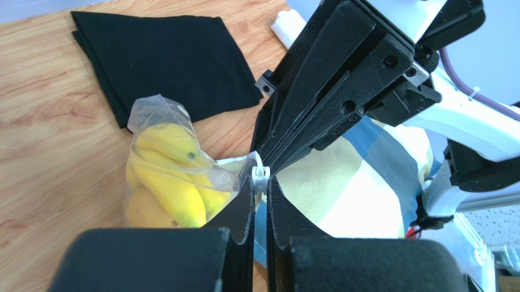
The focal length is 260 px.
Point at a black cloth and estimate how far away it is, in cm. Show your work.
Pixel: (172, 57)
Opposite edges: (94, 70), (244, 58)
Size in the image = √((244 - 94)² + (70 - 58)²) = 150 px
Actual size ≈ 29.4 cm
Depth = focal length × actual size / size in the image = 260 × 29.4 / 150 = 51.0 cm
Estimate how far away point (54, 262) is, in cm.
30.9
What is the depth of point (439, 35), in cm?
20.6
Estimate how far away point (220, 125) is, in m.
0.511
